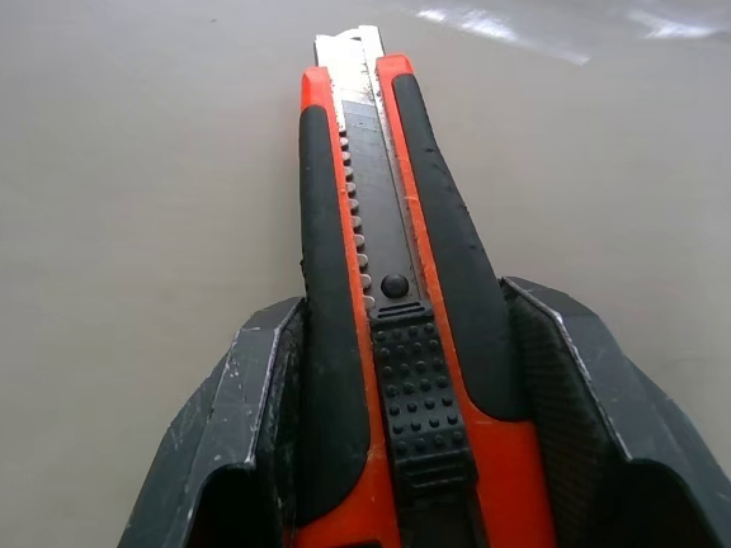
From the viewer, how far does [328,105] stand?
0.12m

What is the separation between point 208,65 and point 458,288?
0.11 meters

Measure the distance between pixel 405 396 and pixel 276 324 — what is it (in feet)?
0.07

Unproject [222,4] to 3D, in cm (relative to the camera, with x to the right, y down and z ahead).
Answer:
(-4.6, -8.6, 15.9)

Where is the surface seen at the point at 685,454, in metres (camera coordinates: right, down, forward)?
(0.036, 0.021, 0.056)

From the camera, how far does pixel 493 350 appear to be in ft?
0.27

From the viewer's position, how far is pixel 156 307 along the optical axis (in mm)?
104

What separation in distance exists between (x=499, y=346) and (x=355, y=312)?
0.03 m

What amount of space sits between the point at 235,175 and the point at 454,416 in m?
0.08

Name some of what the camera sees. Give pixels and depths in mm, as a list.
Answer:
- cutter [385, 269]: 94 mm

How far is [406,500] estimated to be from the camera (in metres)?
0.07

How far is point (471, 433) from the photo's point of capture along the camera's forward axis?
0.07 metres

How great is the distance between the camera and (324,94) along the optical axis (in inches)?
4.79

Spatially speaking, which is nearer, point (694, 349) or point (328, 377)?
point (328, 377)

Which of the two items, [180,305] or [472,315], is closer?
[472,315]

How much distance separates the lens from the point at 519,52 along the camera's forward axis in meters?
0.15

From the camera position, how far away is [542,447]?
2.80 inches

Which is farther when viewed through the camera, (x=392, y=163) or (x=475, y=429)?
(x=392, y=163)
